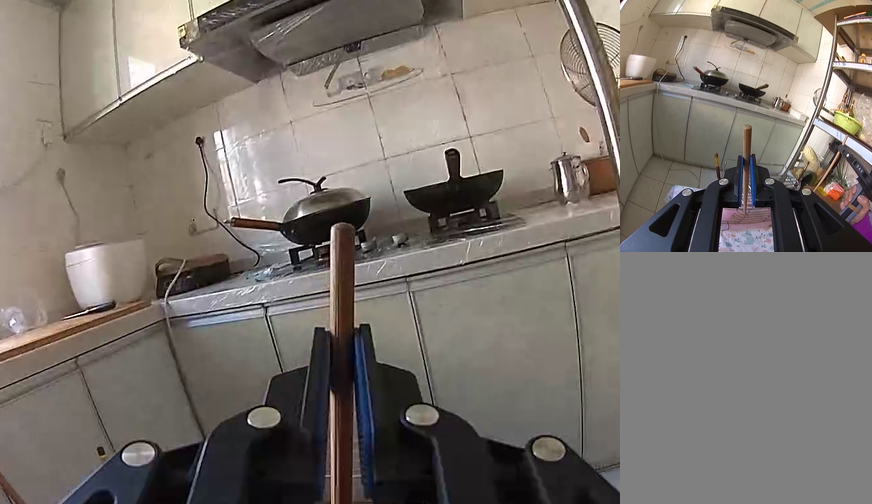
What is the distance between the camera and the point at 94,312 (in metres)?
1.153

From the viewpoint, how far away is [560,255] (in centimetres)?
80.6

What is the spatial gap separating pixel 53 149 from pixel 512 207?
73.58 inches

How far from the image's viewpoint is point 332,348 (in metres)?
0.117

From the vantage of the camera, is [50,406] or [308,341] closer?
[50,406]

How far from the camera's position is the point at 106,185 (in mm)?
1762

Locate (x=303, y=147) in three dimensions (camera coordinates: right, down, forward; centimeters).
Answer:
(-3.0, -41.0, 157.7)

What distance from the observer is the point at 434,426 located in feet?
0.252

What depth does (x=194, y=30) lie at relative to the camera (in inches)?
43.56

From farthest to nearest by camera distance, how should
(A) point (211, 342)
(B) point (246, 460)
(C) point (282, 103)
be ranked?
(C) point (282, 103)
(A) point (211, 342)
(B) point (246, 460)

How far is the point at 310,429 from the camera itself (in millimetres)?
78

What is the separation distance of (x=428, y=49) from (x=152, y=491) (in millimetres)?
1587

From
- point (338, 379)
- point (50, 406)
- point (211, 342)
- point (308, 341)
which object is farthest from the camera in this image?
point (211, 342)

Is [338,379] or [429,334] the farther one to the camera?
[429,334]

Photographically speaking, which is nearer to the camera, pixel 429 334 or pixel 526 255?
pixel 526 255

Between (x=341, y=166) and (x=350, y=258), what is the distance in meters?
1.449

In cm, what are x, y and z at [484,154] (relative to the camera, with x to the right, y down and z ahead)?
(62.1, -34.9, 133.9)

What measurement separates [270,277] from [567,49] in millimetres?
935

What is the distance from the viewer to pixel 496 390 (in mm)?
904

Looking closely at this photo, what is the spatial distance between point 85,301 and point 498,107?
5.387 feet

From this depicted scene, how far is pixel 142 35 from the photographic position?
51.87 inches

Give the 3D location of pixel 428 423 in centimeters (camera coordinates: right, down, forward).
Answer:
(2.4, 3.6, 7.8)

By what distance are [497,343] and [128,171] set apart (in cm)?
183.1
